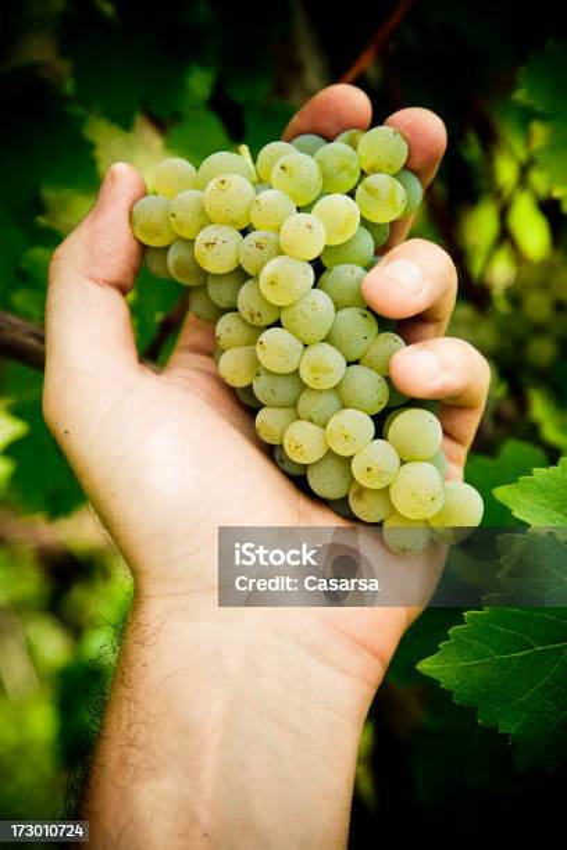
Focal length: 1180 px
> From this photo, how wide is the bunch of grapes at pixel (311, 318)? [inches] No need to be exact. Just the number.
3
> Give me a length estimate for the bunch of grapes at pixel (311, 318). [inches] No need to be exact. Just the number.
5
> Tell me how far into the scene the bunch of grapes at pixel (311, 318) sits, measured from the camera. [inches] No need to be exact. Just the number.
13
